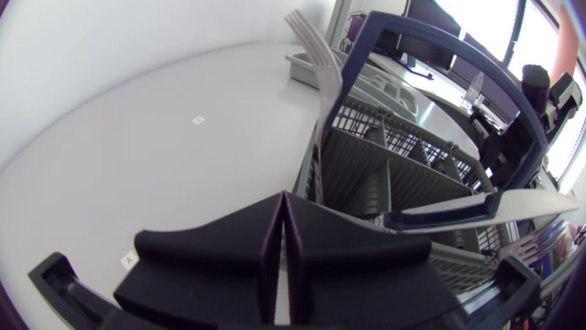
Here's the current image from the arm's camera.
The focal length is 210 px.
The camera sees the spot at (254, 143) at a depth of 0.299m.
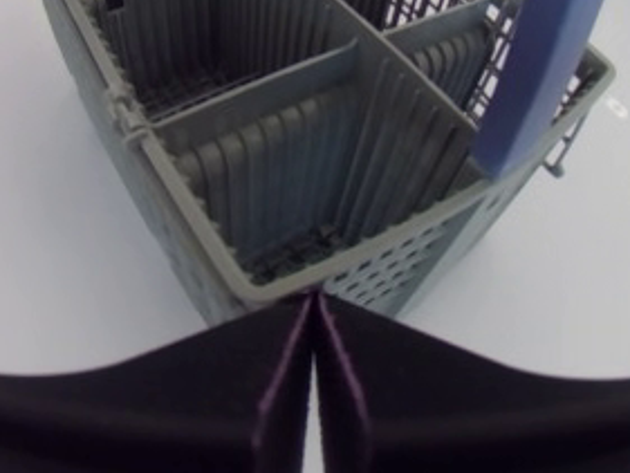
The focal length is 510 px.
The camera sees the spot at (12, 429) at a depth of 0.040m.
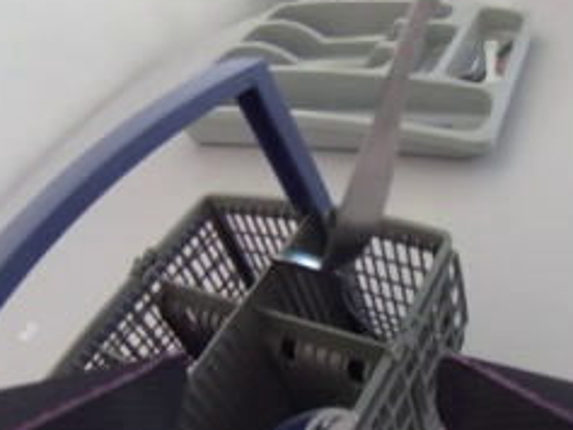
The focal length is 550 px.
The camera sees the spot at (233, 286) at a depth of 0.340m.
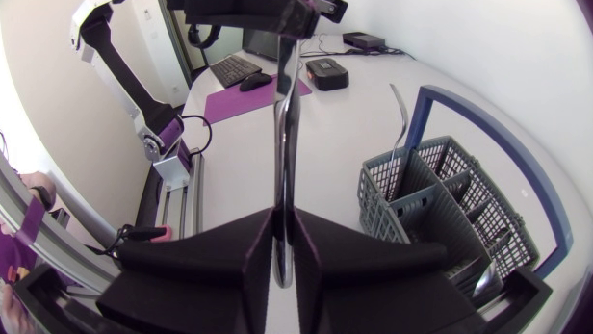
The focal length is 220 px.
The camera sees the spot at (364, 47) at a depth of 0.897m.
